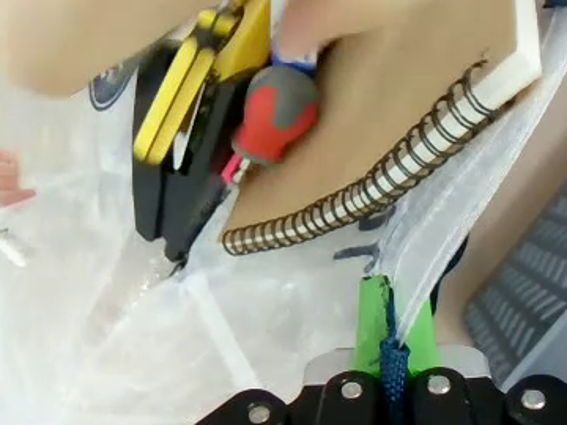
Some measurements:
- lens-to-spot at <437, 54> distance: 14.1 cm
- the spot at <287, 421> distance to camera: 9.7 cm
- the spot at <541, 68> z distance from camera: 11.2 cm
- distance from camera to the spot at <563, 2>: 10.9 cm
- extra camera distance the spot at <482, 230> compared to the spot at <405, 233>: 19.9 cm
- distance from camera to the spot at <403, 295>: 13.1 cm
